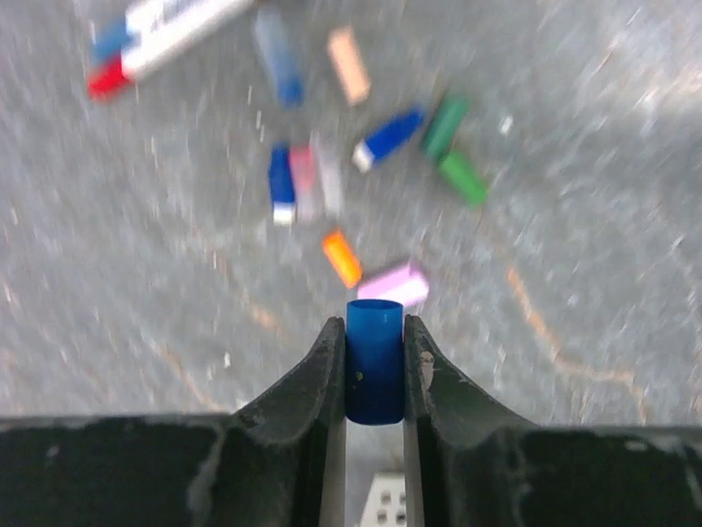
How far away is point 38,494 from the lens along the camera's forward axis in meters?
0.03

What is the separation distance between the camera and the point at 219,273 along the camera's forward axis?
0.32 m

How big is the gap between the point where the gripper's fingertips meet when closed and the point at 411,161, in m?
0.13

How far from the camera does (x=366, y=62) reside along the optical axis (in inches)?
9.20

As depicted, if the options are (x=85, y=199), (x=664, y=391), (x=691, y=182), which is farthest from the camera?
(x=85, y=199)

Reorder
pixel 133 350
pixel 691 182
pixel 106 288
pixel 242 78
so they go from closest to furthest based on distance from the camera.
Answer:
1. pixel 691 182
2. pixel 242 78
3. pixel 106 288
4. pixel 133 350

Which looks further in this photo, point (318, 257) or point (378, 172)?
point (318, 257)

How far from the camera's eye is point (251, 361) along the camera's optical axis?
355 mm

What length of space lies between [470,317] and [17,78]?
0.30 metres

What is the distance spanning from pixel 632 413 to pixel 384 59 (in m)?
0.26

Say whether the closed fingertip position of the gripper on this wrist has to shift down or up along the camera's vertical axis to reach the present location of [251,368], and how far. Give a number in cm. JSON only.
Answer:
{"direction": "down", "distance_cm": 5.9}

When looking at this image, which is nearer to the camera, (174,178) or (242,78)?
(242,78)

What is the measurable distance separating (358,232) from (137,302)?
18.3 centimetres

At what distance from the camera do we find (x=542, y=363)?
29.1 centimetres

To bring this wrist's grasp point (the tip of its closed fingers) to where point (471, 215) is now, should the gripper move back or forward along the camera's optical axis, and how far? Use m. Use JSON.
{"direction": "forward", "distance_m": 0.108}

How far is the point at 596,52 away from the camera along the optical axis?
0.20m

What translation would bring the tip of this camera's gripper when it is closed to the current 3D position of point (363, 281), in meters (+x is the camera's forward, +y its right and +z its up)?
(0.146, 0.000, 0.008)

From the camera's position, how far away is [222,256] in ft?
1.03

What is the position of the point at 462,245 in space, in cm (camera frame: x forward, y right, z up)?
(26.7, 6.4, 1.0)

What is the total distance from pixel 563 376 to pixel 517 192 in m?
0.13

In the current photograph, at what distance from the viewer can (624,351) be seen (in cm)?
27.1

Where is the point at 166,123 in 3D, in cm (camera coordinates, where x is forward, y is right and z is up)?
(28.0, -10.6, 8.1)

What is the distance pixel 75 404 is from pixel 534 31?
464mm

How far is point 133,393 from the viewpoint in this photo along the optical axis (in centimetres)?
41.0

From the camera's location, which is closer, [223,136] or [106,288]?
[223,136]

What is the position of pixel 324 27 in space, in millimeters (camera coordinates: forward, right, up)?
(232, -13, 115)

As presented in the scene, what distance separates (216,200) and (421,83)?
0.14 meters
